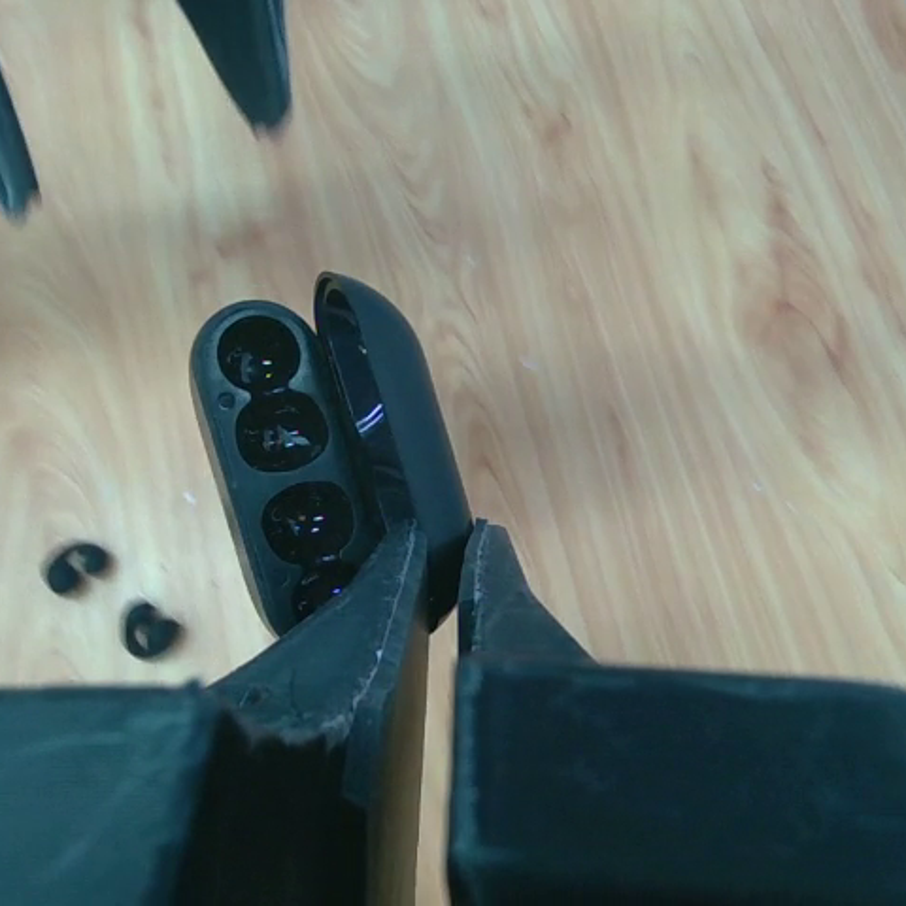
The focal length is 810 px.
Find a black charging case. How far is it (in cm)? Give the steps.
Pixel: (325, 433)
Edges: (222, 496), (447, 430)
Size in the image = √((447 - 222)² + (496 - 430)²) = 234 px
Actual size ≈ 4.0 cm
Distance from the camera = focal length × actual size / size in the image = 810 × 4.0 / 234 = 13.8 cm
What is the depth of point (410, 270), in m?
0.422
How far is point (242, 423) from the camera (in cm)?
14.1
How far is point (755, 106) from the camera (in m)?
0.466
